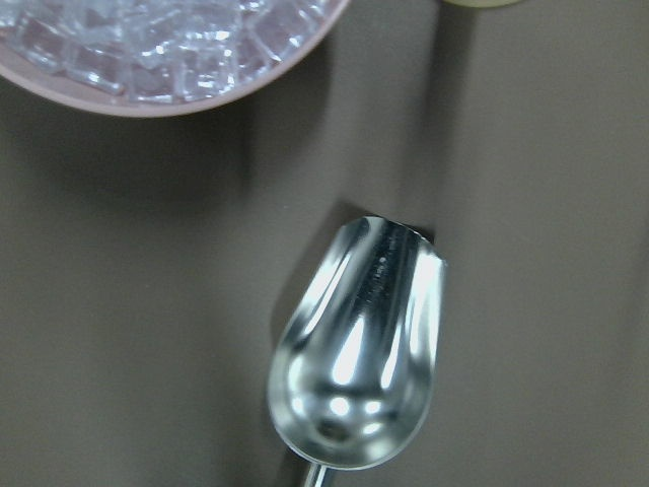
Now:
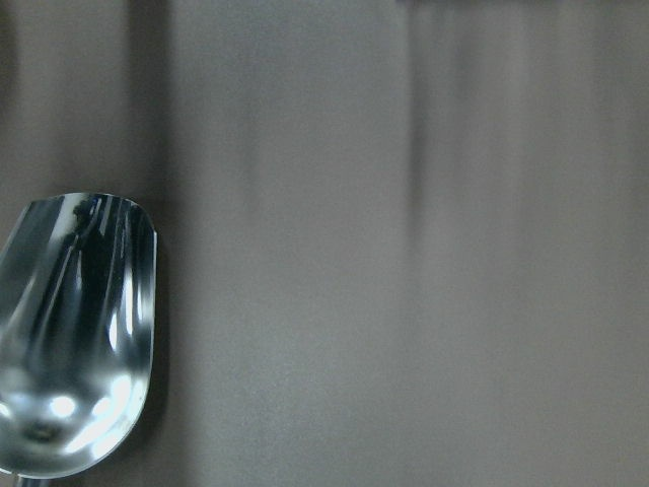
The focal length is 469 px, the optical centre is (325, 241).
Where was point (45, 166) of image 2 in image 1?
[344, 192]
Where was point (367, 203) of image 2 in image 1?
[612, 248]
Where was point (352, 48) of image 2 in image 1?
[621, 109]
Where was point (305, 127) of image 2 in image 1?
[571, 176]
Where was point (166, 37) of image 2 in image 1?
[465, 85]
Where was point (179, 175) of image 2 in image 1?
[457, 209]
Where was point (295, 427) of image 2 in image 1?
[519, 440]
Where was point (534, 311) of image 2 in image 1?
out of view
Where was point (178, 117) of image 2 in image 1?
[464, 158]
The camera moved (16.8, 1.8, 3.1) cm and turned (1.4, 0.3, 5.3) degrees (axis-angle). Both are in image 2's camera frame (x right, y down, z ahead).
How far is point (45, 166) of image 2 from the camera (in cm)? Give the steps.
Match in image 1: (344, 192)
Lens distortion: small
With the camera's turn undone = (344, 192) rotated by (-1.4, -0.3, -5.3) degrees = (337, 202)
Disparity in x = 337 − 45 = 292 px
Pixels from centre = 337 − 325 = 12 px
Depth = (focal length × move right − pixels from centre × move ahead) ÷ disparity = (469 × 16.8 − 12 × 3.1) ÷ 292 = (7879.2 − 37.2) ÷ 292 = 7842 ÷ 292 = 26.9 cm
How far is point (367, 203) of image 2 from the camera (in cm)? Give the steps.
Match in image 1: (612, 248)
Lens distortion: small
With the camera's turn undone = (612, 248) rotated by (-1.4, -0.3, -5.3) degrees = (609, 233)
Disparity in x = 609 − 367 = 242 px
Pixels from centre = 609 − 325 = 284 px
Depth = (focal length × move right − pixels from centre × move ahead) ÷ disparity = (469 × 16.8 − 284 × 3.1) ÷ 242 = (7879.2 − 880.4) ÷ 242 = 6998.8 ÷ 242 = 28.9 cm
